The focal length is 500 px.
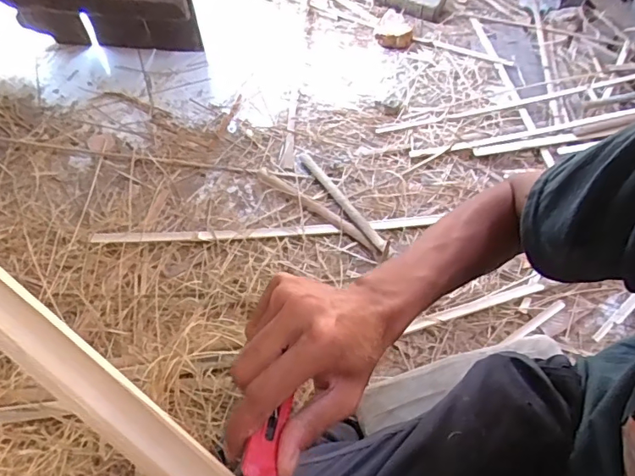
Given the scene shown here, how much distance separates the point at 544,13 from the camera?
4.811 feet

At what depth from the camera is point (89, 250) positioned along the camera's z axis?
1.096 meters

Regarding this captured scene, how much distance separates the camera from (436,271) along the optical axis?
1.358ft

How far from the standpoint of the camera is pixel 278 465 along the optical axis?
0.283 meters

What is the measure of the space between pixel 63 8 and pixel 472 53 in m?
1.139

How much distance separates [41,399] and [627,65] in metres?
1.537

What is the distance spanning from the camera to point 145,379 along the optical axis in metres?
0.812

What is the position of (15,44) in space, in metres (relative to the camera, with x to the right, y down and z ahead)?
(-0.889, -0.570, 1.478)

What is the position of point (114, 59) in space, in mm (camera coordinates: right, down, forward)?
(-590, -519, 1461)

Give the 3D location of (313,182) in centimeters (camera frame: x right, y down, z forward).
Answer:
(-0.9, -13.2, 119.8)

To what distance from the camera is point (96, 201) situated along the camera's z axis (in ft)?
3.924

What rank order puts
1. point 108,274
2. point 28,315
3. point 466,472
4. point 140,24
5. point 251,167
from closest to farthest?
point 28,315 → point 466,472 → point 108,274 → point 251,167 → point 140,24

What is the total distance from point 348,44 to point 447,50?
0.286m

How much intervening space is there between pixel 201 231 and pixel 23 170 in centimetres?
50.5

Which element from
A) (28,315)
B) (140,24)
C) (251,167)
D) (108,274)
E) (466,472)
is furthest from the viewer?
(140,24)

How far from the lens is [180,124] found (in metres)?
1.324

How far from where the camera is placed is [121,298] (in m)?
1.012

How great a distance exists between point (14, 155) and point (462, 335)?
115.1 centimetres

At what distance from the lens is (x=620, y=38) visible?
1395 millimetres

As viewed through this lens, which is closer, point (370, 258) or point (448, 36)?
point (370, 258)

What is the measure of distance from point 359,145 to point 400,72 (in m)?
0.299

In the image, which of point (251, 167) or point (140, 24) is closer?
point (251, 167)

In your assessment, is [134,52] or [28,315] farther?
[134,52]
